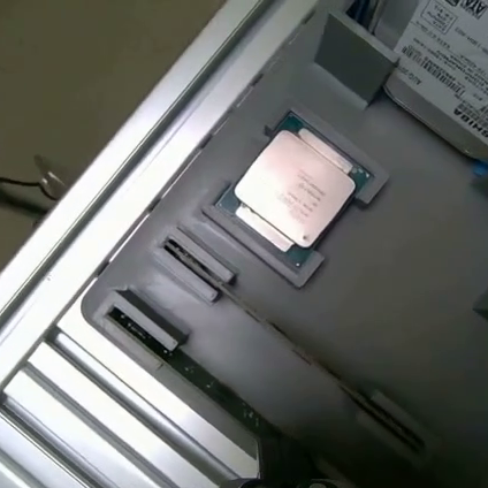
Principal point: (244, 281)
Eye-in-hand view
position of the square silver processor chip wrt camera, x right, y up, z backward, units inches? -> 0.8, 1.6, -7.7
